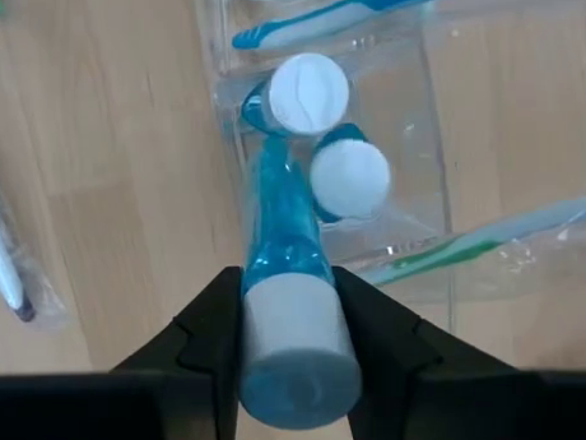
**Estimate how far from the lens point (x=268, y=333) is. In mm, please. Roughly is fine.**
74 millimeters

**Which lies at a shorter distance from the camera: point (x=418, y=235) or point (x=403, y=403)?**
point (x=403, y=403)

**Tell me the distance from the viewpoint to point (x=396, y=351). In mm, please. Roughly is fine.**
68 millimeters

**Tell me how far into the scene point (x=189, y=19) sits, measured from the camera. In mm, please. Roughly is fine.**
196 millimeters

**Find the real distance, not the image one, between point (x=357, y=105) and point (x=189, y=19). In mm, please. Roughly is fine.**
93 millimeters

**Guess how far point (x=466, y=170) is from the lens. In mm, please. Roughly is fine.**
222 millimeters

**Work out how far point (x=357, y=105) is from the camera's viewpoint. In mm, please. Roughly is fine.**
211 millimeters

